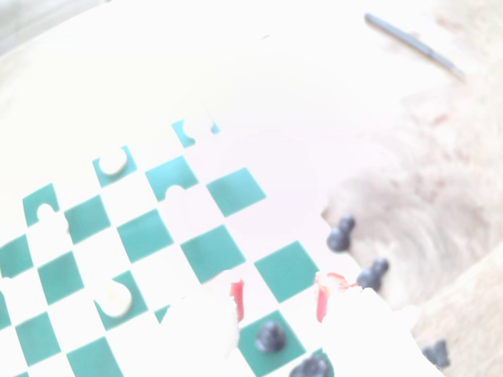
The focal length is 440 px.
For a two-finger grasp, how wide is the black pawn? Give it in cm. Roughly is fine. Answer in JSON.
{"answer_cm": 2}
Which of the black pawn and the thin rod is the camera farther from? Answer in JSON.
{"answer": "thin rod"}
